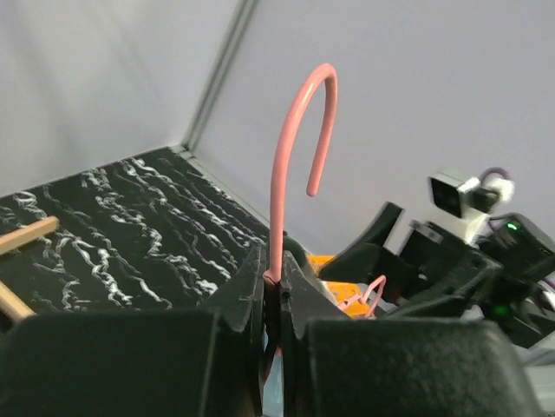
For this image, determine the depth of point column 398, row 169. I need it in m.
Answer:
0.764
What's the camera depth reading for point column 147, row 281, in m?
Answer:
0.586
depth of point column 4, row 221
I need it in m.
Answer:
0.536
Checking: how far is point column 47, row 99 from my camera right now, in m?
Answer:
0.515
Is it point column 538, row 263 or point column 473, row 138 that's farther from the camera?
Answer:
point column 473, row 138
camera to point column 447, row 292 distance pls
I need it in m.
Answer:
0.305
